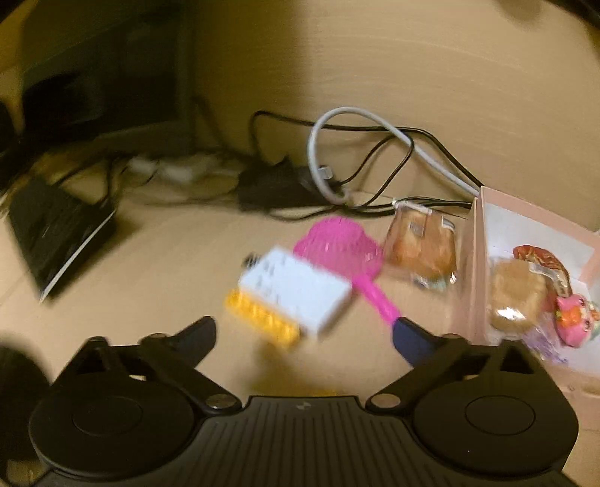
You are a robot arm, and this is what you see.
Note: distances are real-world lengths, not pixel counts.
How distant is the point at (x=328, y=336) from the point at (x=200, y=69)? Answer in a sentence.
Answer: The point at (x=200, y=69) and the point at (x=328, y=336) are 15.0 inches apart.
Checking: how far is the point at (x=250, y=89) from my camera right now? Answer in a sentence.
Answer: The distance between the lens and the point at (x=250, y=89) is 12.2 inches.
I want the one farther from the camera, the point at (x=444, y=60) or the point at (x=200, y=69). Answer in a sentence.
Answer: As for the point at (x=444, y=60) and the point at (x=200, y=69), the farther away is the point at (x=200, y=69).
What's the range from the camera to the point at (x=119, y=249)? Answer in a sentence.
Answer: Looking through the camera, the point at (x=119, y=249) is about 10.5 inches away.
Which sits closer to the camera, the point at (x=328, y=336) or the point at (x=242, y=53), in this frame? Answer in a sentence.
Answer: Weighing the point at (x=328, y=336) against the point at (x=242, y=53) for camera distance, the nearer is the point at (x=328, y=336).
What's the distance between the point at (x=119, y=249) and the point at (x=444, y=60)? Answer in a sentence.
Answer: The distance separating the point at (x=119, y=249) and the point at (x=444, y=60) is roughly 15.8 inches.
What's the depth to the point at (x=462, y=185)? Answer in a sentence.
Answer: Seen from the camera, the point at (x=462, y=185) lies at a depth of 10.2 inches.
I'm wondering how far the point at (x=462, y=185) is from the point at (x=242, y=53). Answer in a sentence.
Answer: The direct distance between the point at (x=242, y=53) and the point at (x=462, y=185) works out to 12.1 inches.
